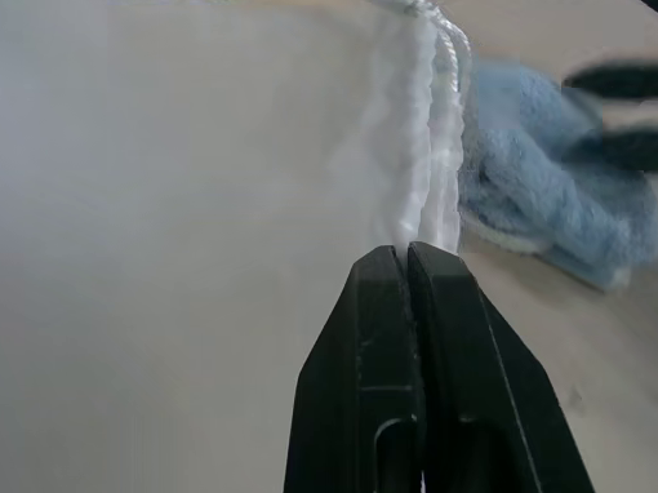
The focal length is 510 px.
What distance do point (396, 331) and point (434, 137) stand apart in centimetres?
6.3

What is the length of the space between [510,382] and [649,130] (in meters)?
0.253

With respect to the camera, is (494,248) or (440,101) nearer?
(440,101)

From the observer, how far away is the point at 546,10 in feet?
1.556

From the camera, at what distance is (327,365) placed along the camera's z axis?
0.211 feet

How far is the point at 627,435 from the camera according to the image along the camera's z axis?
220 millimetres

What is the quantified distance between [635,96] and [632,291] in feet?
0.393

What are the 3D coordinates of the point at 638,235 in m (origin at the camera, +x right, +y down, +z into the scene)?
(0.158, -0.006, 0.251)

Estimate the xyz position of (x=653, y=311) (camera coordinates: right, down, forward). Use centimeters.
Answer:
(18.0, 3.6, 27.3)

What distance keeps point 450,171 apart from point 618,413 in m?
0.178

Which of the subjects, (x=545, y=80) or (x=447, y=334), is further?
(x=545, y=80)

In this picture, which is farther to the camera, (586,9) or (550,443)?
(586,9)

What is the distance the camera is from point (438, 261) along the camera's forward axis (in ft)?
0.263

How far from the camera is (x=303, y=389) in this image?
0.207ft

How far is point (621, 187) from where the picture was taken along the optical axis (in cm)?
26.2

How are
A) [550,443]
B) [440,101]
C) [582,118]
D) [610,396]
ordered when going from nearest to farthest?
[550,443], [440,101], [610,396], [582,118]

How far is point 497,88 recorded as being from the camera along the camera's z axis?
11.38 inches

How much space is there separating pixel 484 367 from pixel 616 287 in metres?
0.254

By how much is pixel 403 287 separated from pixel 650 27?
2.131 ft

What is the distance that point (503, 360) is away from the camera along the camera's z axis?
6.2 centimetres

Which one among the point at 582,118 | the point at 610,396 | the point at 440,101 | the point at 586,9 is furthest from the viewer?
the point at 586,9

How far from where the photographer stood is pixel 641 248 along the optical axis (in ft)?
0.824

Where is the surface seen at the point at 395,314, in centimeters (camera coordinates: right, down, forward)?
(0.9, 0.9, 6.9)
